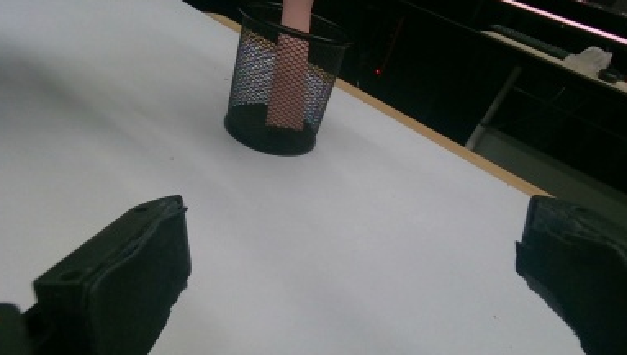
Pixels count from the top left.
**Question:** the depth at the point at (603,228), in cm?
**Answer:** 6.7 cm

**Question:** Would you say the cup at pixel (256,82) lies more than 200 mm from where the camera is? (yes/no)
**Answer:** Yes

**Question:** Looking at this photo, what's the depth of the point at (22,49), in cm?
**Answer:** 31.2 cm

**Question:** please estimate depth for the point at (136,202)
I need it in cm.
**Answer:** 20.5 cm

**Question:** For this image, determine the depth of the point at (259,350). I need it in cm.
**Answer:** 15.5 cm

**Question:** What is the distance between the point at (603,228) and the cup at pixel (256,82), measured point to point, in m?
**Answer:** 0.236 m

